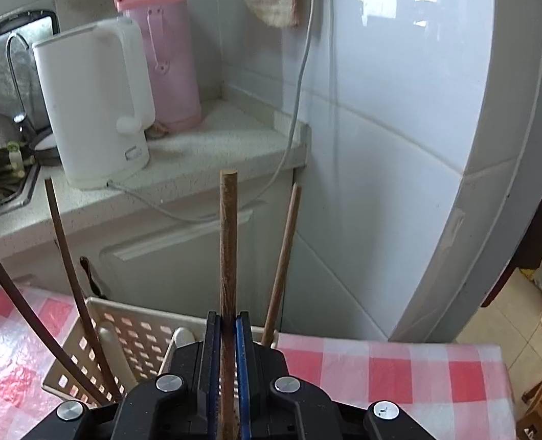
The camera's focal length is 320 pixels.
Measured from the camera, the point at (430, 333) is 62.6 centimetres away.
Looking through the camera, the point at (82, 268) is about 48.8 centimetres away.
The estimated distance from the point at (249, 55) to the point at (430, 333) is 73.2 centimetres.
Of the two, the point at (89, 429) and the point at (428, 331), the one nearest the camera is the point at (89, 429).
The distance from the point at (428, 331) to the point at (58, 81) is 82.5 centimetres.
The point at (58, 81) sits 33.5 centimetres from the camera.
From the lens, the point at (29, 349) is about 30.5 centimetres away.
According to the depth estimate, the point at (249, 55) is 62.2 centimetres from the camera.
